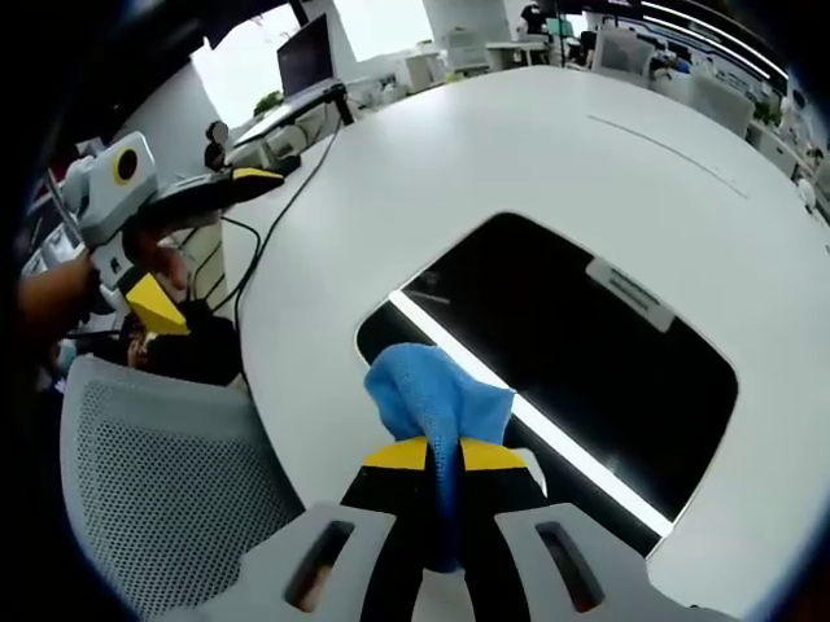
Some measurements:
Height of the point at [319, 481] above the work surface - 0.0 cm
